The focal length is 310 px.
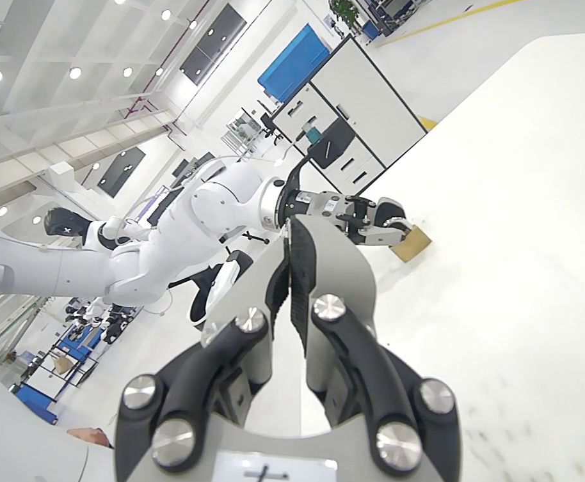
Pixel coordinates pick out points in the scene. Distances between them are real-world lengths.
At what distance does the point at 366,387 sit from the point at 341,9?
6344 millimetres

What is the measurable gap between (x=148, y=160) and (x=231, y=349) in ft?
19.474

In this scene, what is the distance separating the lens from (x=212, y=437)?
0.062m

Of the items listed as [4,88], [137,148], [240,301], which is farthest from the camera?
[137,148]

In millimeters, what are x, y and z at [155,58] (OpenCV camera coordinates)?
(-2457, -3319, 5332)

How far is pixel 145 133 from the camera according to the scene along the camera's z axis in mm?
5402

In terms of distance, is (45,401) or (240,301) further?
(45,401)

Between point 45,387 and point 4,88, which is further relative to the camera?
point 45,387

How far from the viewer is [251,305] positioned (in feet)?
0.304

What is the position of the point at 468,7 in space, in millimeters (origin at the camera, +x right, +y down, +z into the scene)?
(1962, -2586, 3322)

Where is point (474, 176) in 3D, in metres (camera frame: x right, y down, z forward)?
(0.242, -0.084, 0.411)

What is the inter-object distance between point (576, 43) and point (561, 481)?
0.539 meters

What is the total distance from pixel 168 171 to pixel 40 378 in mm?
3766

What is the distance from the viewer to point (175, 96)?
18.327ft

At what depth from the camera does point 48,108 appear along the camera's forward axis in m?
3.700

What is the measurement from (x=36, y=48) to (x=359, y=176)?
3.959 metres

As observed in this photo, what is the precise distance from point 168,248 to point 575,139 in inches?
21.20

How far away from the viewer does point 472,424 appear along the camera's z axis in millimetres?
228

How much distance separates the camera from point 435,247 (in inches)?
15.10

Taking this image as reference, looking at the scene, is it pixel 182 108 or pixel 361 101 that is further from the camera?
pixel 182 108

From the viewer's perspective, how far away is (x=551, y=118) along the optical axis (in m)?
0.368

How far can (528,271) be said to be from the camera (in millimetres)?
274

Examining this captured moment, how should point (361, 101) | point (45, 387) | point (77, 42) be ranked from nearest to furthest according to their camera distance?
point (361, 101) < point (77, 42) < point (45, 387)
